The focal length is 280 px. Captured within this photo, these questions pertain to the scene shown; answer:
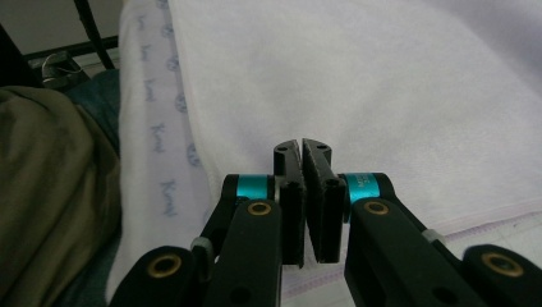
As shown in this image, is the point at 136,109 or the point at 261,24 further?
the point at 261,24

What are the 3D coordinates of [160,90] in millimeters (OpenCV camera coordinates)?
(-91, -52, 229)

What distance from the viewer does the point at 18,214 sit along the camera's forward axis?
0.217 meters

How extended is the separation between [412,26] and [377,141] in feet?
0.466

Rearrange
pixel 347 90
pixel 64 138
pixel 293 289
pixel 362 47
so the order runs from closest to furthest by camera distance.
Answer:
pixel 293 289
pixel 347 90
pixel 362 47
pixel 64 138

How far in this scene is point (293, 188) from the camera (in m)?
0.082

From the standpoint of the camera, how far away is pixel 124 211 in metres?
0.173

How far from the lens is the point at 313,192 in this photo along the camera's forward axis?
0.295ft

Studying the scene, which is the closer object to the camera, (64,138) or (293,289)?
(293,289)

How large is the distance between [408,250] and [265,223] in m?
0.031

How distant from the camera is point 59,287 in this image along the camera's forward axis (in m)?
0.230

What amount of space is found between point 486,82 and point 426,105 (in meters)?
0.056

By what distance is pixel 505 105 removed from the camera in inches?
7.75

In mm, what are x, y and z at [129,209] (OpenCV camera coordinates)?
(-87, 35, 171)

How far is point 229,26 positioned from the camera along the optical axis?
0.267m

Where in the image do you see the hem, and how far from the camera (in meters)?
[491, 214], 0.154 meters

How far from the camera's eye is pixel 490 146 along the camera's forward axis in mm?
178

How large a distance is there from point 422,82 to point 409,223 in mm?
186
